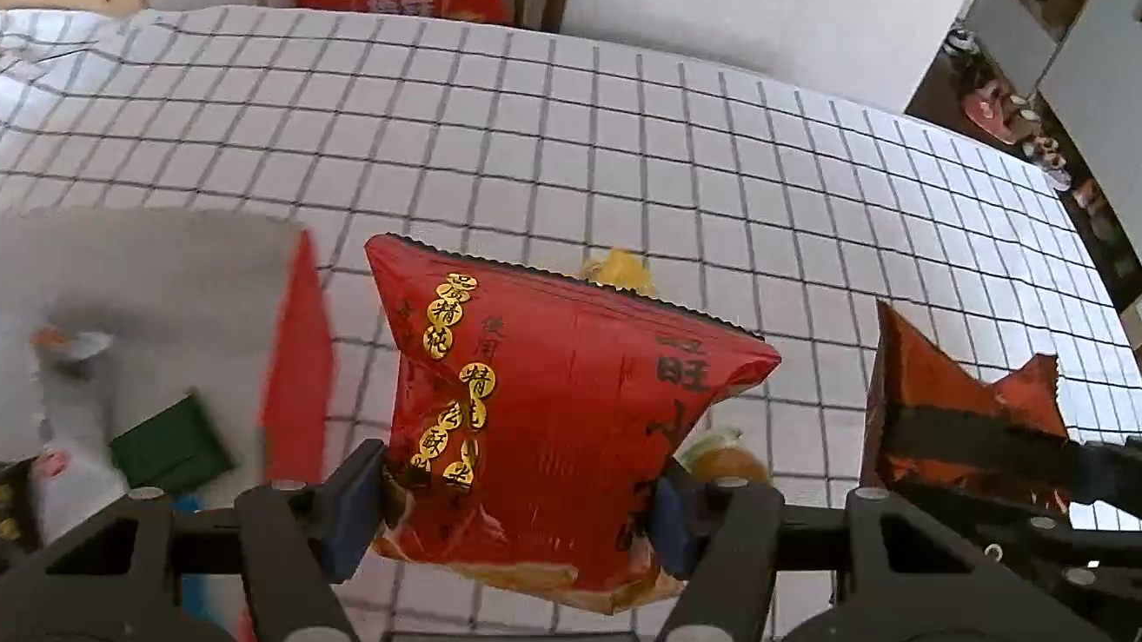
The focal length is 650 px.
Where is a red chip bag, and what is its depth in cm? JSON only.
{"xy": [547, 398], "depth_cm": 12.1}
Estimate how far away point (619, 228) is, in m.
0.42
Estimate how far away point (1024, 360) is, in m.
0.40
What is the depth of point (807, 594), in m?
0.29
